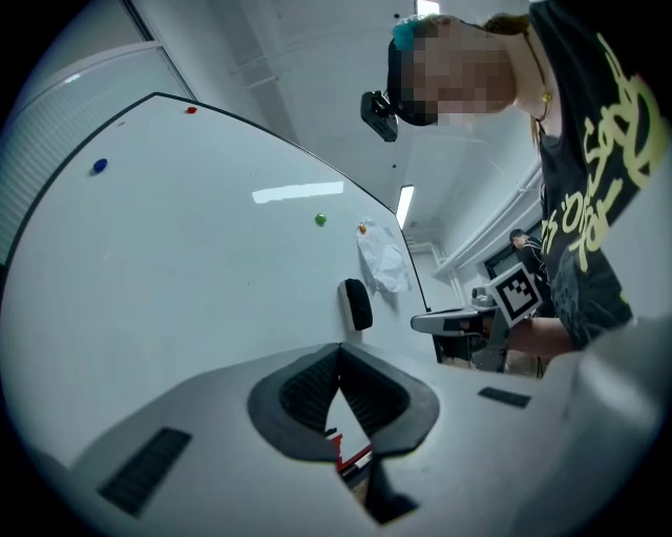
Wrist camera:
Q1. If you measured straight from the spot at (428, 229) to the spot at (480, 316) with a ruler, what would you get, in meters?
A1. The spot at (428, 229) and the spot at (480, 316) sit about 3.959 m from each other.

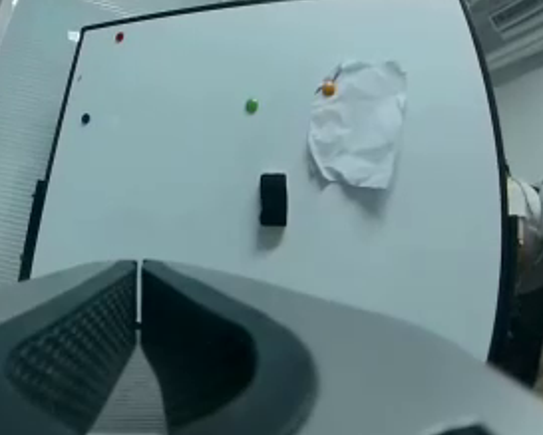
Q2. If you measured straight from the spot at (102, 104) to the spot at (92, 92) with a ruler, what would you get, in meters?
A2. The spot at (102, 104) and the spot at (92, 92) sit about 0.067 m from each other.

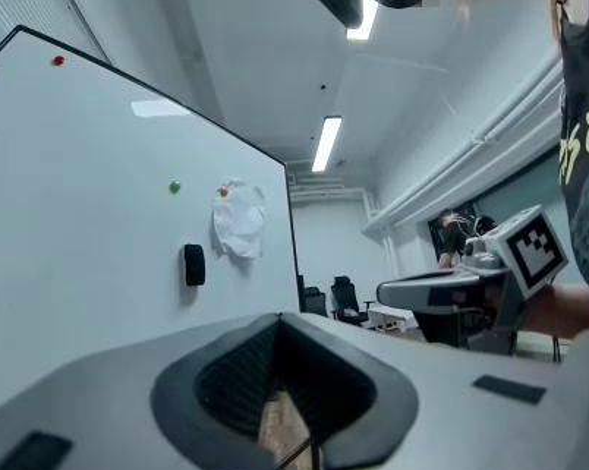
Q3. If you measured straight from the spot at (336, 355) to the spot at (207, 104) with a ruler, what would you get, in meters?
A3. The spot at (336, 355) and the spot at (207, 104) sit about 3.027 m from each other.

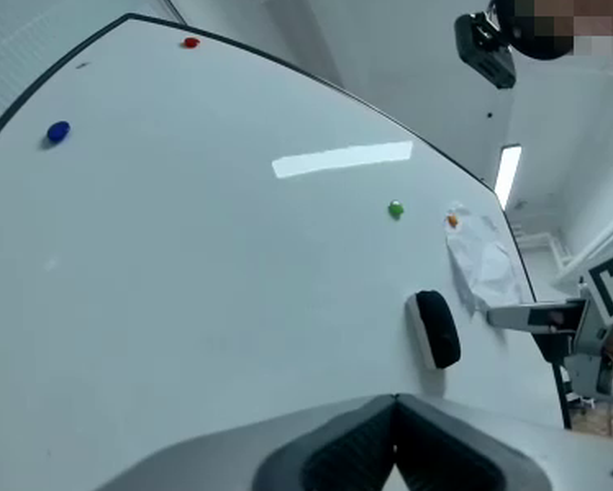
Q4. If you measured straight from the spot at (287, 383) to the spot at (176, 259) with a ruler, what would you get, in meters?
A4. The spot at (287, 383) and the spot at (176, 259) sit about 0.162 m from each other.

